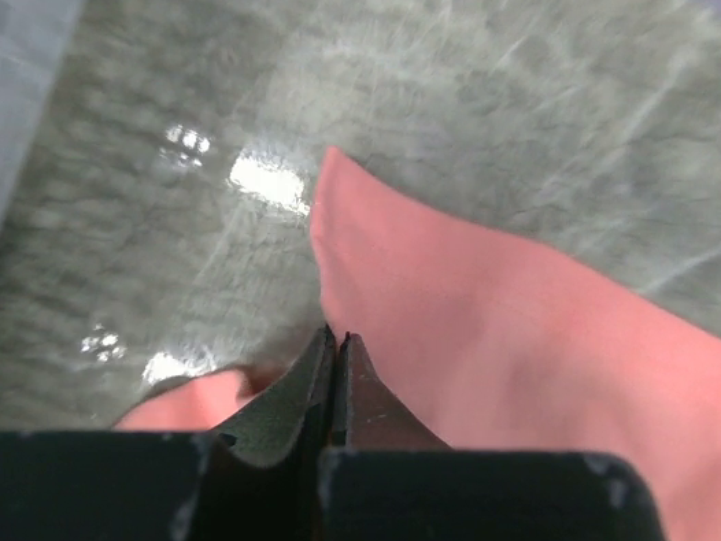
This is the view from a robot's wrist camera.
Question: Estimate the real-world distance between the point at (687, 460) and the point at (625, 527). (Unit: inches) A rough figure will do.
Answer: 8 in

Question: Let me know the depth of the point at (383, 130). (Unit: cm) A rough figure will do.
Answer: 18 cm

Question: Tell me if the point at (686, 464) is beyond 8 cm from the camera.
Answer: Yes

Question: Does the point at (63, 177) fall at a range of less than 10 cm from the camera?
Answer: No

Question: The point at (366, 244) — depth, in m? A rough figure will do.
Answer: 0.18 m

